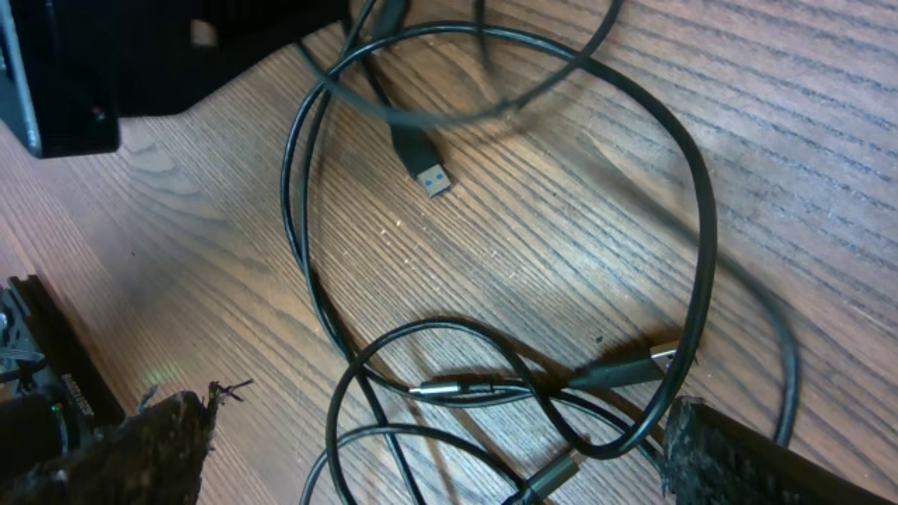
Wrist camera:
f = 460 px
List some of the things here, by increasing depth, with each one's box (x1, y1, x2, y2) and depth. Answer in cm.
- black USB cable: [281, 21, 800, 504]; 18.9 cm
- black USB cable: [341, 18, 450, 198]; 21.8 cm

